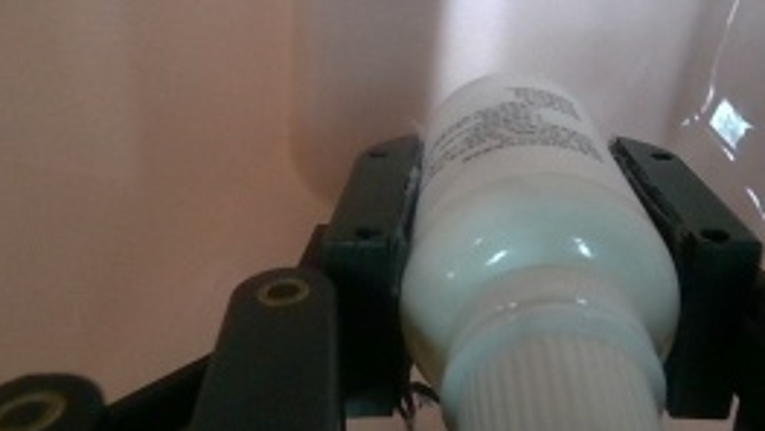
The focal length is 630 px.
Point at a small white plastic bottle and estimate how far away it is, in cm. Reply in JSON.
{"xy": [539, 295], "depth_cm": 6.7}
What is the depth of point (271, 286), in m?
0.07
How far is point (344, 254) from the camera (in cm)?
7.8
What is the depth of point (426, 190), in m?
0.09
